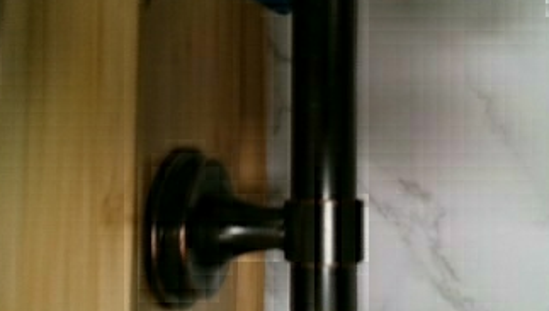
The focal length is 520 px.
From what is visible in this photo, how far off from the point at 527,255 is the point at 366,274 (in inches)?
2.87

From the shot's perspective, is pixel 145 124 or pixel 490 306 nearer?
pixel 145 124

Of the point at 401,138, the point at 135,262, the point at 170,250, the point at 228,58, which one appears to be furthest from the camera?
the point at 401,138

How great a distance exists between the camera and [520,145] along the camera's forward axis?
23.1cm

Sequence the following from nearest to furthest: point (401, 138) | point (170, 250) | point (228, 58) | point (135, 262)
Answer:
point (135, 262) → point (170, 250) → point (228, 58) → point (401, 138)

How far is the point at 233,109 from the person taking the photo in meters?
0.224

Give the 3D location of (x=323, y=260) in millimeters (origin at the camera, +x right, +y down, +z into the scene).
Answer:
(15, 32, 158)

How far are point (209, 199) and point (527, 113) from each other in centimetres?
15.4

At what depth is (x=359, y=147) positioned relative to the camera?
0.250 metres

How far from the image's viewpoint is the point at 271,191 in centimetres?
25.9

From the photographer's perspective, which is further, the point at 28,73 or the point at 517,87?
the point at 517,87

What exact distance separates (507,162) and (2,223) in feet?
0.650

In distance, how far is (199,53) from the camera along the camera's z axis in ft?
0.626

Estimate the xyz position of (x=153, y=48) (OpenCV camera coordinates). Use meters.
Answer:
(-0.034, -0.031, 0.153)

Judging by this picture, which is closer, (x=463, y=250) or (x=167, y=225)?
(x=167, y=225)

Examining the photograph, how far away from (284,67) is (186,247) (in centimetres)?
13.1

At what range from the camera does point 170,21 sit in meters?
0.167

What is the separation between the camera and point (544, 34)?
231 mm

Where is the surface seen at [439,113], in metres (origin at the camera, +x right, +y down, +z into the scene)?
(0.077, -0.020, 0.241)

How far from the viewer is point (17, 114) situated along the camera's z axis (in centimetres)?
13.9

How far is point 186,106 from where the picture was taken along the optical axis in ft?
0.590

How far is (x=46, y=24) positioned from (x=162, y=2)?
0.035 m

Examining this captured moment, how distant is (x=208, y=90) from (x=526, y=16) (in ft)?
0.491
